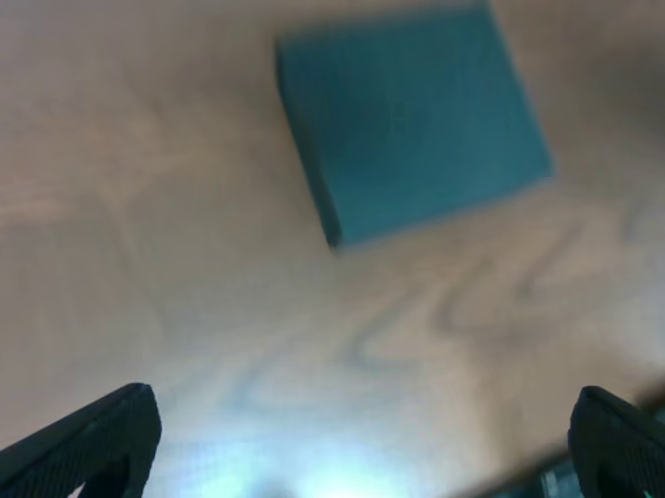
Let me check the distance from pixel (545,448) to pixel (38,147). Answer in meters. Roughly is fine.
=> approximately 0.56 metres
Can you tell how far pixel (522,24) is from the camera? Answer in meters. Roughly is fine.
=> approximately 0.50 metres
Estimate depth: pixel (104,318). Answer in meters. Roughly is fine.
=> approximately 0.41 metres
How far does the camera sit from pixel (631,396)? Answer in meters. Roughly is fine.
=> approximately 0.45 metres
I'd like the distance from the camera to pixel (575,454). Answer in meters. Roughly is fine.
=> approximately 0.09 metres
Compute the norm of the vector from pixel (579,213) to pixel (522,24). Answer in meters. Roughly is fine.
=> approximately 0.23 metres
